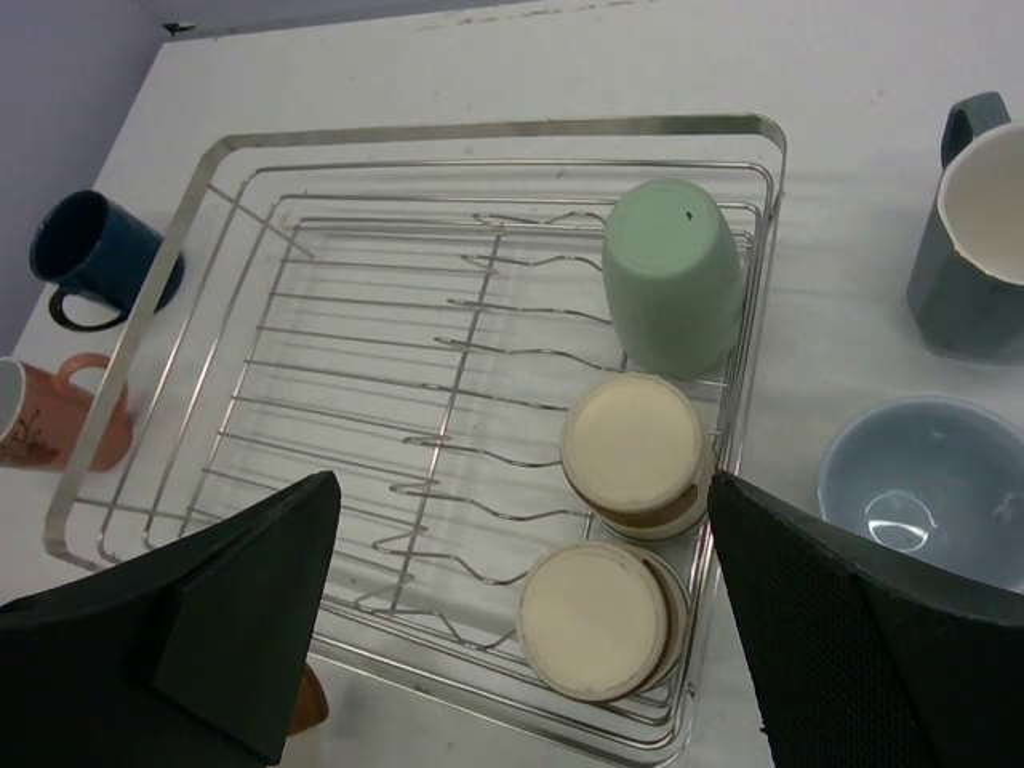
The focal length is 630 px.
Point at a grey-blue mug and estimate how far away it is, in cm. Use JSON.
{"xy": [976, 224], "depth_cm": 26.3}
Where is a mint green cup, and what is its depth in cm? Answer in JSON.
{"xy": [674, 276], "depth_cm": 28.0}
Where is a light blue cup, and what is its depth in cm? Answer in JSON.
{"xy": [927, 479], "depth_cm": 30.0}
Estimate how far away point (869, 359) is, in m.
0.363
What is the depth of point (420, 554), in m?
0.414
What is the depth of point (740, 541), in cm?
12.4
